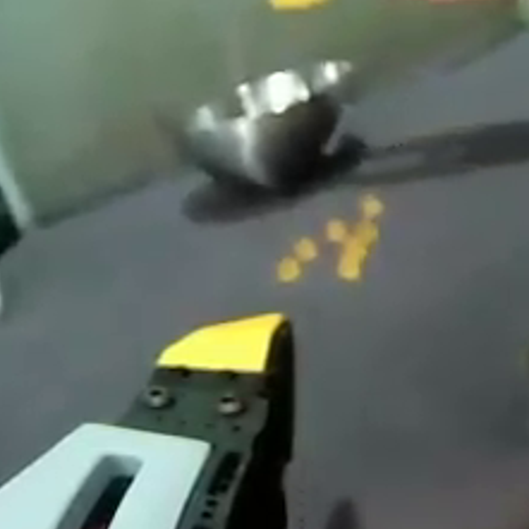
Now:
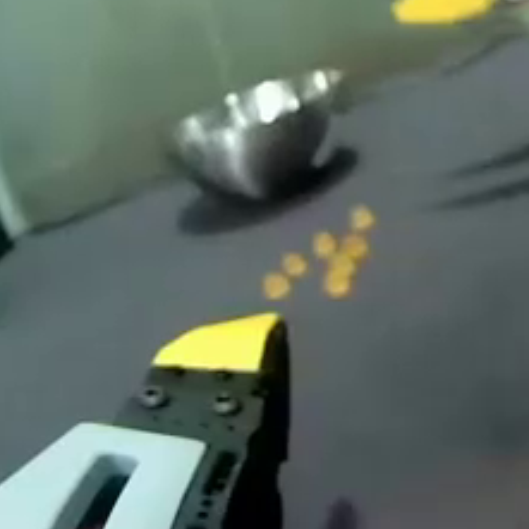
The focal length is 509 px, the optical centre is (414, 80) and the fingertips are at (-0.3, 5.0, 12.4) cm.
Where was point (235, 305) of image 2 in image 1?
[245, 292]
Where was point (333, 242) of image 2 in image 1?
[345, 228]
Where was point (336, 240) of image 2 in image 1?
[347, 226]
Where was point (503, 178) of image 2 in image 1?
[507, 170]
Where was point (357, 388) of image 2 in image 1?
[368, 372]
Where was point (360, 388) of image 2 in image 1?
[371, 372]
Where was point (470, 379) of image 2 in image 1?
[469, 372]
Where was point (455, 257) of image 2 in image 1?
[462, 245]
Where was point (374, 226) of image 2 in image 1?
[383, 214]
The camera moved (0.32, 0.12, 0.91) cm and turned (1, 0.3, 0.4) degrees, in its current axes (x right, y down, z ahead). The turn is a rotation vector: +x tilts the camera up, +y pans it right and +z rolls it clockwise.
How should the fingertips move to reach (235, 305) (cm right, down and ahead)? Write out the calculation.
In image 1: (245, 292)
Lens distortion: too large to triangulate
Depth ≈ 29.0 cm
Right of the camera ≈ -11.5 cm
Down from the camera ≈ 14.4 cm
From the fingertips = (right, down, depth) - fingertips = (-11.5, 14.4, 29.0) - (-0.3, 5.0, 12.4) = (-11.2, 9.4, 16.6) cm
Between the fingers? no
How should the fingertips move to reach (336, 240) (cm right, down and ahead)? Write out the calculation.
In image 1: (347, 226)
Lens distortion: small
With the camera's turn undone = (347, 226) rotated by (-1, -0.3, -0.4) degrees = (345, 236)
Parallax in x = 345 - 336 = 9 px, too small to triangulate
Depth ≈ 34.5 cm
Right of the camera ≈ -5.6 cm
Down from the camera ≈ 11.3 cm
From the fingertips = (right, down, depth) - fingertips = (-5.6, 11.3, 34.5) - (-0.3, 5.0, 12.4) = (-5.3, 6.3, 22.1) cm
Between the fingers? no
